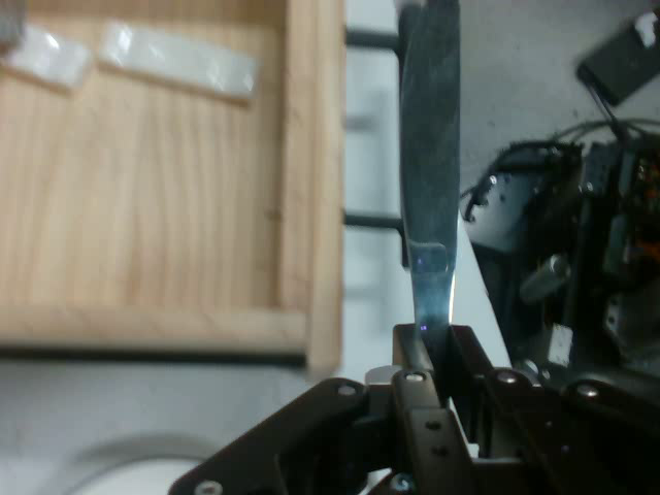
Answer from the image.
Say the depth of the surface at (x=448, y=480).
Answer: 3.8 inches
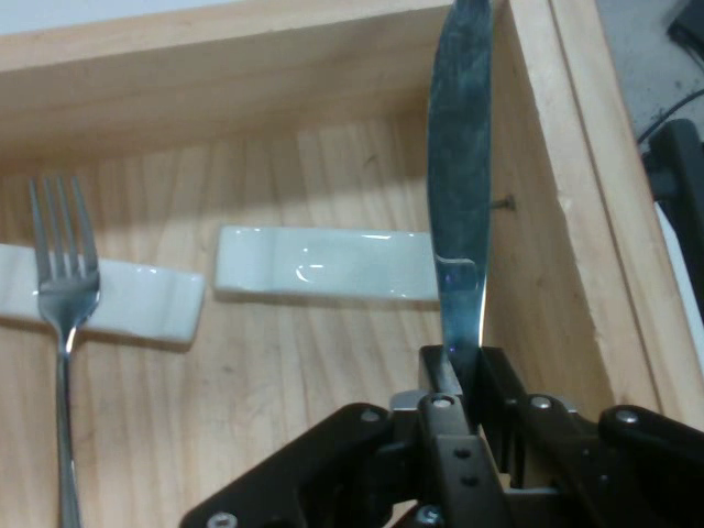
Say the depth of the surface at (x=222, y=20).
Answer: 10.5 inches
